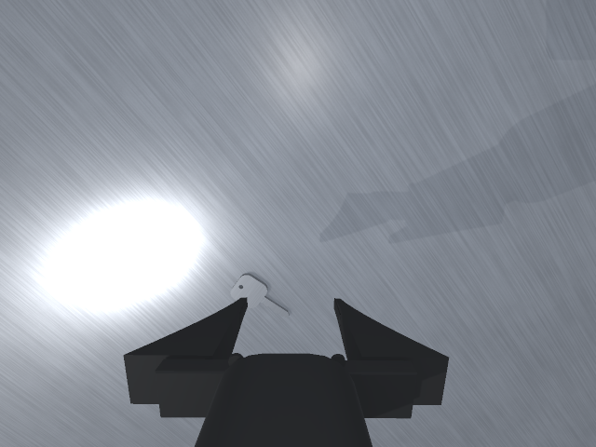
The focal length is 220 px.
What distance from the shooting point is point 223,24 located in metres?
0.149

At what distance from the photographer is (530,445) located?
24.1 centimetres

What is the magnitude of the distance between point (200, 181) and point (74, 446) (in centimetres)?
33.2

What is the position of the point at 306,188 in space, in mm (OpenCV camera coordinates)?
(7, -28, 175)

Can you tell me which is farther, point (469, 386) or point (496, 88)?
point (469, 386)

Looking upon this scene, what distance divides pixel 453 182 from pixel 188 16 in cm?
22.6

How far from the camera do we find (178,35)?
151mm

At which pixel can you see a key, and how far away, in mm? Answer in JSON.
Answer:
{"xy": [255, 293], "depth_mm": 193}

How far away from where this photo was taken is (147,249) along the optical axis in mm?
187

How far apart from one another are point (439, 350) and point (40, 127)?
384 millimetres

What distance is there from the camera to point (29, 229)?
7.21 inches

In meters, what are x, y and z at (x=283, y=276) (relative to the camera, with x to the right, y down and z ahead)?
(-0.013, 0.046, 0.193)

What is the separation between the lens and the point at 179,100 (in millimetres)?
160

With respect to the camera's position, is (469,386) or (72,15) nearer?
(72,15)

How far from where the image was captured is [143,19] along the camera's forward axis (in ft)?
0.487

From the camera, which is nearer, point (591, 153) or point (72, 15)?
point (72, 15)

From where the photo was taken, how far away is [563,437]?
0.238 meters

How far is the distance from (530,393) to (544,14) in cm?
33.1
